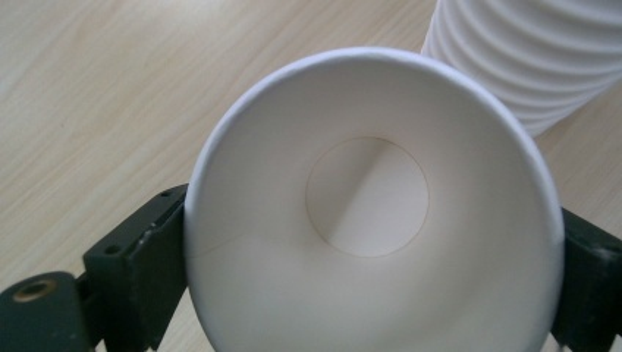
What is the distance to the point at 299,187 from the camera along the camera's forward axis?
0.109 m

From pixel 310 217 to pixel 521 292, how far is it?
0.225ft

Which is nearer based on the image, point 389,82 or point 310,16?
point 389,82

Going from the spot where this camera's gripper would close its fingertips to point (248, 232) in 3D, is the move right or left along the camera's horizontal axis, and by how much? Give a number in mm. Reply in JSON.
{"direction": "left", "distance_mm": 27}

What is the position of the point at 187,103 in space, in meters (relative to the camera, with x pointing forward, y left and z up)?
(0.213, 0.083, 0.049)

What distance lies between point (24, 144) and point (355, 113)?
244 mm

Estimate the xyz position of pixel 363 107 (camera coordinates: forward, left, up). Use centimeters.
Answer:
(8.6, -1.4, 1.8)

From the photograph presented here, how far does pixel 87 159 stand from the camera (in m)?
0.209

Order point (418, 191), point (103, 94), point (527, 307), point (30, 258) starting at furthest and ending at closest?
point (103, 94) > point (30, 258) > point (418, 191) > point (527, 307)

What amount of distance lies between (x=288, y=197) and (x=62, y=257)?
17.6cm

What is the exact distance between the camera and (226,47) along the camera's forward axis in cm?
22.1

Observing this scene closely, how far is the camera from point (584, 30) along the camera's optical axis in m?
0.099

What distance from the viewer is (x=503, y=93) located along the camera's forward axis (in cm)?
13.9

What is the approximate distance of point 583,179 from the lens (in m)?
0.174

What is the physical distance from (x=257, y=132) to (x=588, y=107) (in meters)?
0.207

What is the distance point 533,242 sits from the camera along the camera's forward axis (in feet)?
0.208

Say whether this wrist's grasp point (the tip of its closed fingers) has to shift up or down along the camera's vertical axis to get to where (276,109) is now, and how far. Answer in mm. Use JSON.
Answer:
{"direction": "up", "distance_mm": 23}

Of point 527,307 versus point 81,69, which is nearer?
point 527,307

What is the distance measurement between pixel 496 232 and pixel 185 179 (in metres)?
0.176

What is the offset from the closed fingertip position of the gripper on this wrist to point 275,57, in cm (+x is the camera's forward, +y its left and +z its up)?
(10.1, 3.4, 8.7)

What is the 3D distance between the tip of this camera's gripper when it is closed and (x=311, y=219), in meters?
0.013

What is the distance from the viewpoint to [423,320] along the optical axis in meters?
0.081

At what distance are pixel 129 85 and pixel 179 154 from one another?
0.220ft

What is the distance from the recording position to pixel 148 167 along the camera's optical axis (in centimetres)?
20.3

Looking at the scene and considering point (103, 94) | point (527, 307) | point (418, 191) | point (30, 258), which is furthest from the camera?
point (103, 94)

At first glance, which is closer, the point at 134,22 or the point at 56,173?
the point at 56,173

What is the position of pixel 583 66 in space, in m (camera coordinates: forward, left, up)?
(0.112, -0.096, 0.039)
